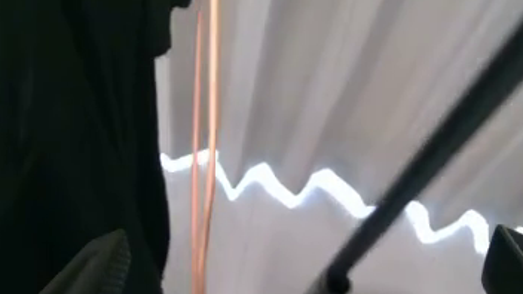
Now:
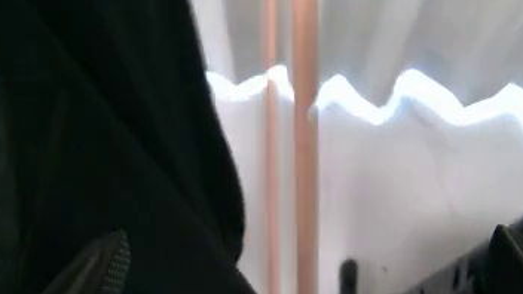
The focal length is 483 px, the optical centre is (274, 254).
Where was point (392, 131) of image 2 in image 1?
[304, 215]
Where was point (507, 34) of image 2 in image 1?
[398, 149]
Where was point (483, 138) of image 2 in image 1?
hidden
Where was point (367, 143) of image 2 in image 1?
[284, 220]
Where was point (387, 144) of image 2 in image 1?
[300, 224]
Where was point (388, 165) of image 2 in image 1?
[299, 241]
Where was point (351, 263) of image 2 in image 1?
out of view
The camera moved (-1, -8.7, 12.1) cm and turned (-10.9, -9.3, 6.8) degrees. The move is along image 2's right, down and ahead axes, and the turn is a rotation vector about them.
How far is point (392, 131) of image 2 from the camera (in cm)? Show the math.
Match in image 1: (304, 215)
Lens distortion: small
With the camera's turn undone = (304, 215) rotated by (10.9, 9.3, -6.8) degrees = (376, 109)
Parallax in y = 109 - 131 = -22 px
Pixels from centre = 109 - 254 = -145 px
Depth = (focal length * move down - pixels from centre * move ahead) / parallax = (483 * (-8.7) - (-145) * 12.1) / (-22) = (-4202.1 - (-1754.5)) / (-22) = -2447.6 / (-22) = 111.3 cm
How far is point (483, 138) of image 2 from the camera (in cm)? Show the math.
Match in image 1: hidden, so can't triangulate
Estimated depth ≈ 111.3 cm
